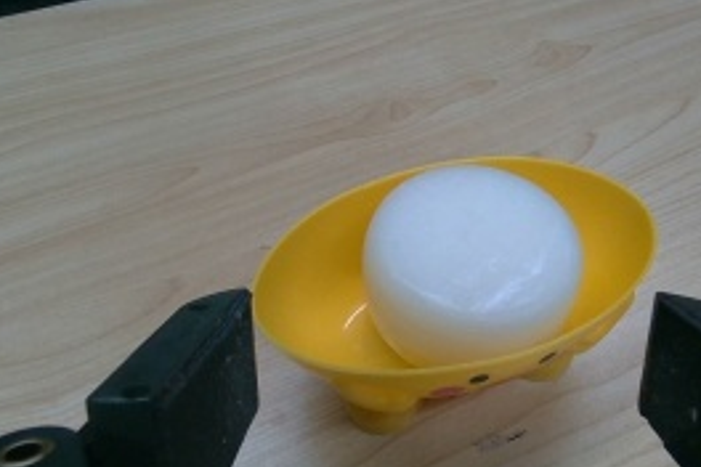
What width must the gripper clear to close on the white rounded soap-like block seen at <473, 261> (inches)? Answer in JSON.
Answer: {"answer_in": 2.5}
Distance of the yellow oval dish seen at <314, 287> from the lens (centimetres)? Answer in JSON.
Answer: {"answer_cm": 18.7}
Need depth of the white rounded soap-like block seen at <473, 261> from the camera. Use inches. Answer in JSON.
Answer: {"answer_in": 6.4}
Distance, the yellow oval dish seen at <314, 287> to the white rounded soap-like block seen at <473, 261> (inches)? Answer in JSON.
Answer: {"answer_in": 2.2}
